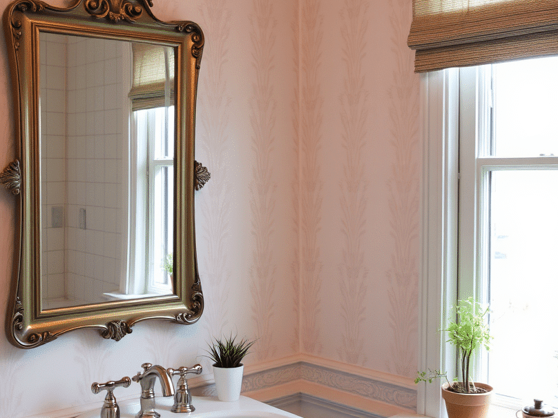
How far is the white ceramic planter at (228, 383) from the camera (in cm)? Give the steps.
Endpoints: (228, 367), (228, 401)
Physical size ≈ 9.3 cm
Apparent size = 401 − 367 = 34 px
Focal length ≈ 730 px
Distance from the camera = focal length × physical size ÷ apparent size = 730 × 9.3 ÷ 34 = 199.7 cm
